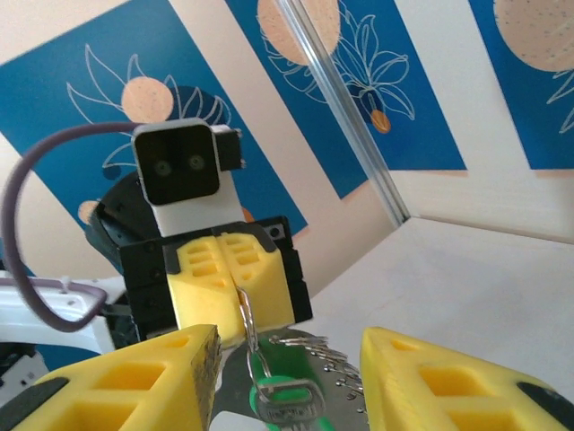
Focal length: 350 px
What depth does the camera see point x=503, y=260 at (centimeters)? -> ~60.8 centimeters.
What depth does the camera see point x=82, y=338 at (centimeters)? -> ~31.4 centimeters.
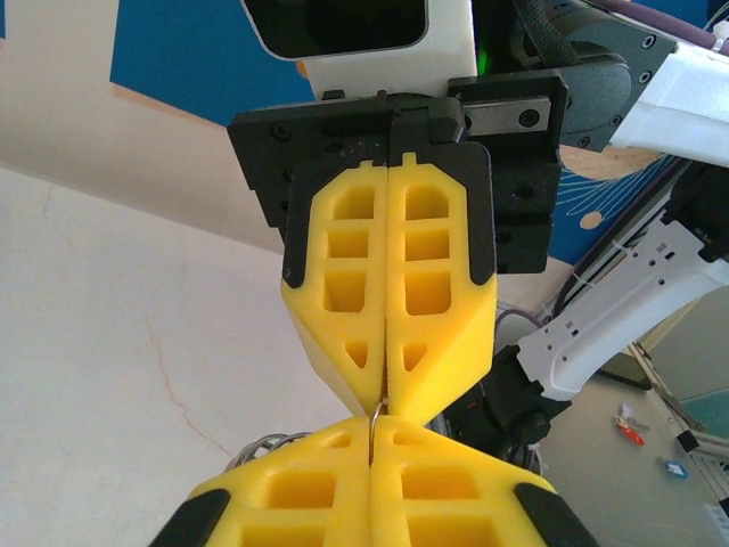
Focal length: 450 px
What depth does the camera see point x=253, y=237 at (centimeters)? -> ~71.3 centimeters.
What depth does the camera see point x=64, y=467 at (centimeters)? -> ~34.8 centimeters.
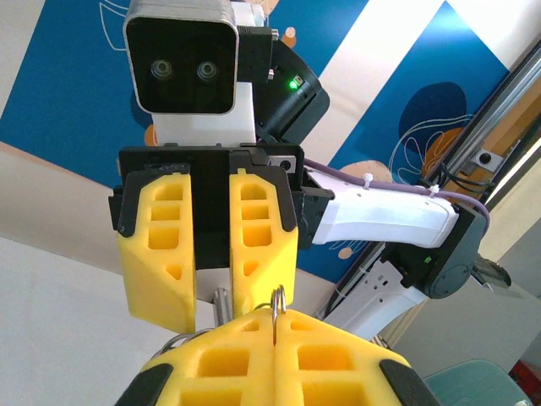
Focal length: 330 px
What depth does the camera see the short silvery stub at x=221, y=301 at (centimeters)? -> ~74.2 centimeters.
What depth does the camera see point x=172, y=357 at (centimeters)? -> ~6.7 centimeters.
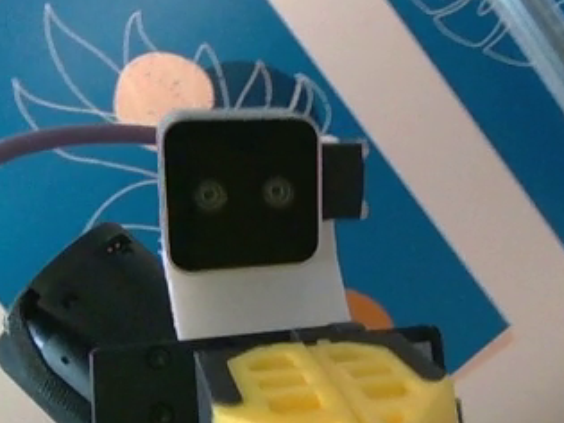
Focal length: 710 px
What depth does the camera see point x=550, y=4 at (centimeters)? -> ~76.5 centimeters.
What depth does the camera see point x=319, y=4 at (centimeters)? -> ~78.5 centimeters.
